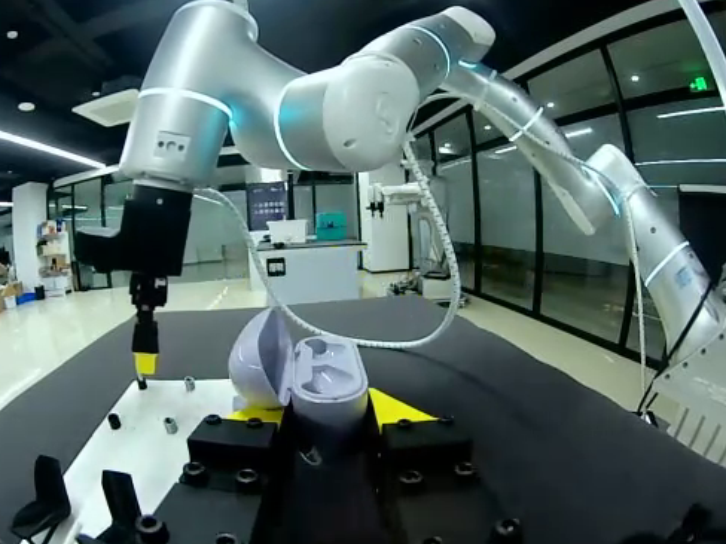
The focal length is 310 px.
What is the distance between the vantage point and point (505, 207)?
295.3 centimetres

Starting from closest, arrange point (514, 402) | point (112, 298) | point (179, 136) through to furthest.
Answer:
1. point (179, 136)
2. point (514, 402)
3. point (112, 298)

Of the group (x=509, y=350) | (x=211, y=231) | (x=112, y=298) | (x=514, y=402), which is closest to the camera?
(x=514, y=402)

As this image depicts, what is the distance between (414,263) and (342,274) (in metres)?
2.328

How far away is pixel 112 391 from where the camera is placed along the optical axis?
10.00 inches

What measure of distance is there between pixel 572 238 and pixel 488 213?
117.2 centimetres

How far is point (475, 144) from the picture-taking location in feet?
10.825

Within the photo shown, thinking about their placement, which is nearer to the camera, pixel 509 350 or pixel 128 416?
pixel 128 416

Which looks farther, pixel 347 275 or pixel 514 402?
pixel 347 275

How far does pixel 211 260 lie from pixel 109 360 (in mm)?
4692

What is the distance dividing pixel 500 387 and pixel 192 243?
511.0 cm

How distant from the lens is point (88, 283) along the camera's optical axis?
3.967 meters

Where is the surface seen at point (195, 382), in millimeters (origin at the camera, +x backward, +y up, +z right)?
(-296, -124, -183)

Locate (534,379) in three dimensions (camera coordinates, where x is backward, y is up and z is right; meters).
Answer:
(-0.302, -0.120, 0.197)

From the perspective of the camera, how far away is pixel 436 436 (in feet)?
0.277

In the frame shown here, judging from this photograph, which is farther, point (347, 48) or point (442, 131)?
point (442, 131)

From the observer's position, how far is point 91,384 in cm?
25.8

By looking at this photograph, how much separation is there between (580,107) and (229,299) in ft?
13.378

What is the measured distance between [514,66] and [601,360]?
2.549 meters

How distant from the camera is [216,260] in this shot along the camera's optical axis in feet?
15.008

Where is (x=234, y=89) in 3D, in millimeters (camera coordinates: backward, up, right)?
(-223, 160, -109)

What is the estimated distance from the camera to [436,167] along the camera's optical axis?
161.14 inches

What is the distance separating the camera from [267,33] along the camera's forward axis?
2.114m
